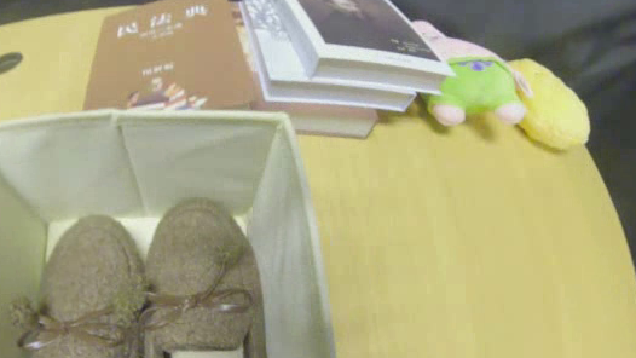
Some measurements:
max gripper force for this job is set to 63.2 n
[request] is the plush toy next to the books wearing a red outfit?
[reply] no, the plush toy's outfit is green.
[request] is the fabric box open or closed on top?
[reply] open on top
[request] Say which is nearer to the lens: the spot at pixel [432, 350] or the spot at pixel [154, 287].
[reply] The spot at pixel [154, 287].
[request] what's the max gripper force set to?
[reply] 63.2 n
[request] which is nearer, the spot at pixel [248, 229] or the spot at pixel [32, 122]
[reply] The spot at pixel [32, 122].
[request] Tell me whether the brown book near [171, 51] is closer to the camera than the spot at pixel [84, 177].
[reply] No.
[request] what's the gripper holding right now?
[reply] nothing that can be seen
